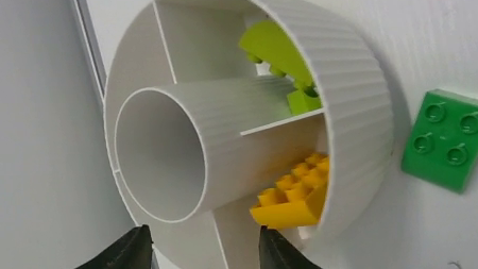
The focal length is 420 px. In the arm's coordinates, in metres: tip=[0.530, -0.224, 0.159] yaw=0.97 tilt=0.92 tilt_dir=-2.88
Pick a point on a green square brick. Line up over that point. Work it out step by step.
Green square brick: pixel (454, 124)
Where the gripper would land: (287, 204)
Error right in the picture ~ 0.041 m
Error up in the picture ~ 0.030 m
Picture right, in the arm's axes = (cos(yaw), sin(yaw)) = (cos(0.97), sin(0.97)) = (0.565, 0.825)
Picture up, in the arm's axes = (-sin(yaw), cos(yaw)) = (-0.825, 0.565)
Move = error right * picture right + error up * picture up = 0.041 * (0.565, 0.825) + 0.030 * (-0.825, 0.565) = (-0.002, 0.051) m
New position = tip + move = (0.530, -0.224) + (-0.002, 0.051) = (0.528, -0.173) m
Length of the move = sqrt((-0.002)**2 + 0.051**2) = 0.051 m
Lined up to begin with (within 0.02 m)? 0.051 >= 0.02, so no
